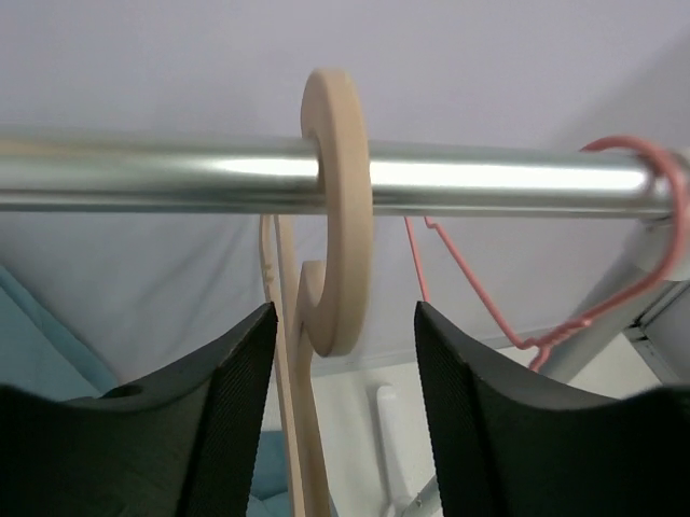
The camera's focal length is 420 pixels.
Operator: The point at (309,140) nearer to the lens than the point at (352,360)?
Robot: Yes
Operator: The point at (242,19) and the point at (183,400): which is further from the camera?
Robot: The point at (242,19)
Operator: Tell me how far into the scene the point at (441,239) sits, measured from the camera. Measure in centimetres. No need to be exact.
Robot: 52cm
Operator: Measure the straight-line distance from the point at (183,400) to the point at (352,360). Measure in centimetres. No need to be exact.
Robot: 63cm
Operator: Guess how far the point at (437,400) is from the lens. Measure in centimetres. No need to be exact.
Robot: 12cm
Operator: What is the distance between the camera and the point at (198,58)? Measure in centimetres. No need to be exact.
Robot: 30cm
